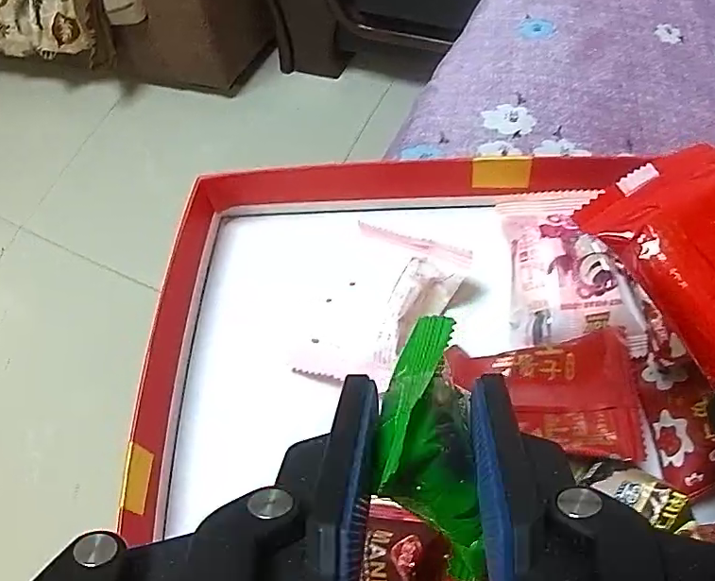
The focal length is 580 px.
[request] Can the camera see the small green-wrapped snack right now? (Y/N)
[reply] Y
